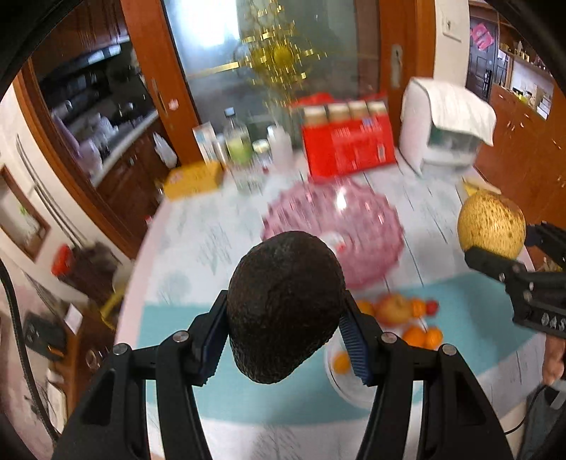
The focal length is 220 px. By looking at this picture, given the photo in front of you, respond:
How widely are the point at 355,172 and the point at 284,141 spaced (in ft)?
0.705

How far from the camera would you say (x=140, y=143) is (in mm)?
1312

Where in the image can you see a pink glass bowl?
[353, 226]

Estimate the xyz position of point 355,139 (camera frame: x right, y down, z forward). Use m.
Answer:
(0.191, -0.260, 0.500)

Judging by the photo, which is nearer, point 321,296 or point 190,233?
point 321,296

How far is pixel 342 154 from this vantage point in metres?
0.515

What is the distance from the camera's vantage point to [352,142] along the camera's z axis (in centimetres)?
50.2

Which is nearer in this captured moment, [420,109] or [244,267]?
[244,267]

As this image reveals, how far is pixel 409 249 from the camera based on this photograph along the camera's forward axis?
422 millimetres

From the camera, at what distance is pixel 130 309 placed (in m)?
0.417

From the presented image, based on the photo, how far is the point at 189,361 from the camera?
0.215 ft

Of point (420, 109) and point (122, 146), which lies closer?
point (420, 109)

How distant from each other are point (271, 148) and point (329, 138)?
176mm

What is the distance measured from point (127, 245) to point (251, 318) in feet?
4.742

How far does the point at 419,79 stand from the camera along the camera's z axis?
0.369 metres

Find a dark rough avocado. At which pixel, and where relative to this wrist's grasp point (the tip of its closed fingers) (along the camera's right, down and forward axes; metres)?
(284,304), offset (0.001, -0.010, -0.049)

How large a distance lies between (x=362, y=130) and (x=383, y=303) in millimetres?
430

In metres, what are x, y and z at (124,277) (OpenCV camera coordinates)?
(-1.067, 0.252, 1.179)

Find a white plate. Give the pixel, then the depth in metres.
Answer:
(339, 385), 0.293 metres

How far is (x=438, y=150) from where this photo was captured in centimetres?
44.8
